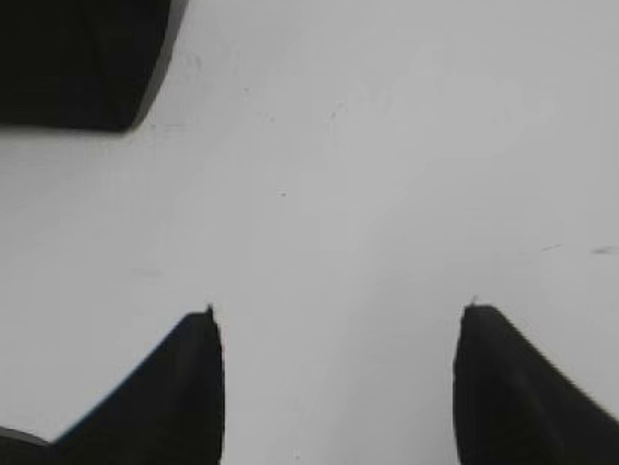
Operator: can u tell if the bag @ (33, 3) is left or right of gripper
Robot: left
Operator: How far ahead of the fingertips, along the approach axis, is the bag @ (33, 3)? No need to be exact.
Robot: approx. 28 centimetres
